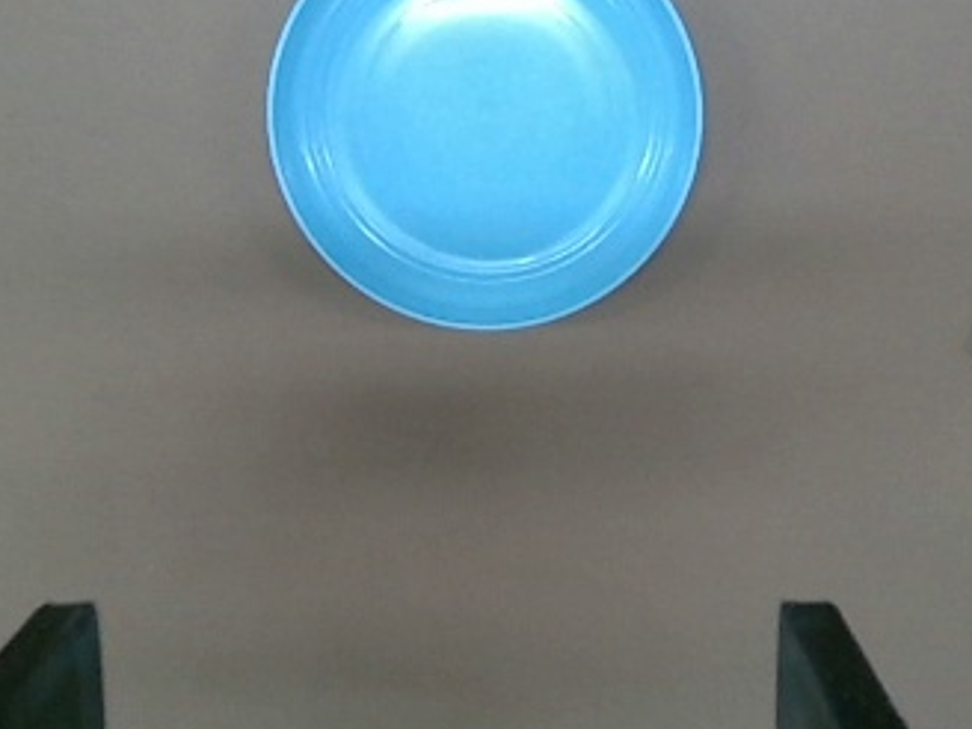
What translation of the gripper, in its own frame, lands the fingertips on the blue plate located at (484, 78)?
left: 0.5 centimeters, up: 8.3 centimeters, forward: 38.6 centimeters
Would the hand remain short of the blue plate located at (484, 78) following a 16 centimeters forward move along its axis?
yes
